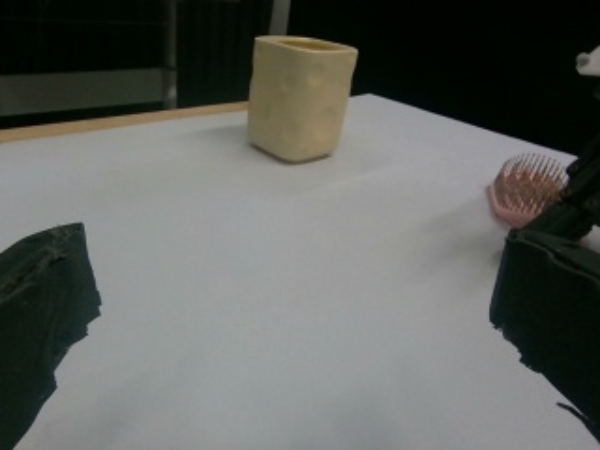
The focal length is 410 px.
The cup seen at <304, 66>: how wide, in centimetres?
About 9.9 centimetres.
